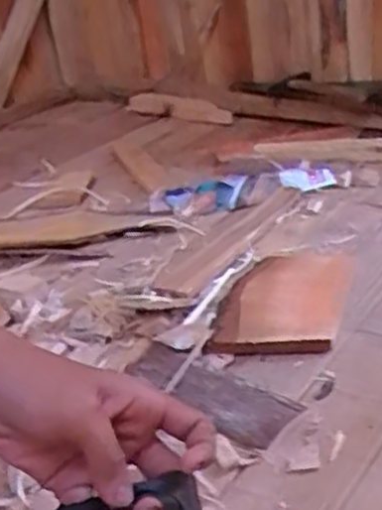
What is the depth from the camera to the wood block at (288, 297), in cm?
94.0
